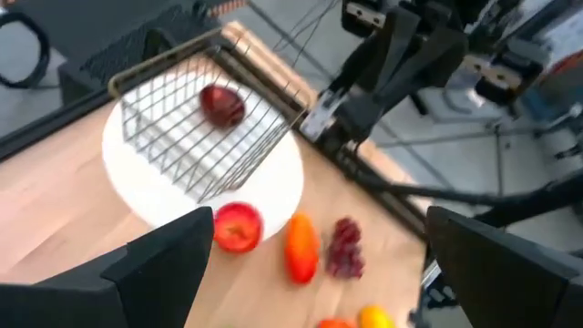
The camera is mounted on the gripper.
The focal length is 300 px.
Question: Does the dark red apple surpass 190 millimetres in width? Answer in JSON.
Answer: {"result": false}

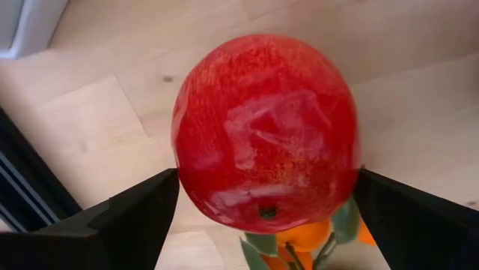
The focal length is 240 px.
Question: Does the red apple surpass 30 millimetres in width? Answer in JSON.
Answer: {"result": true}

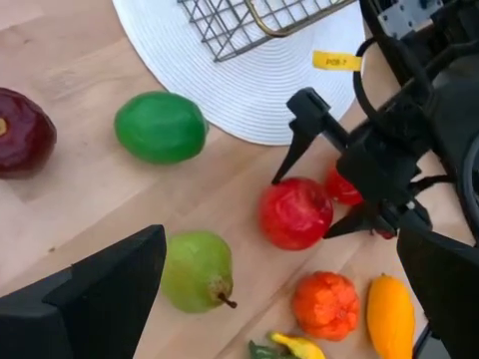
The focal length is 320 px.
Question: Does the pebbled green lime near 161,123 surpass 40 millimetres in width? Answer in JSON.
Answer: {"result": true}

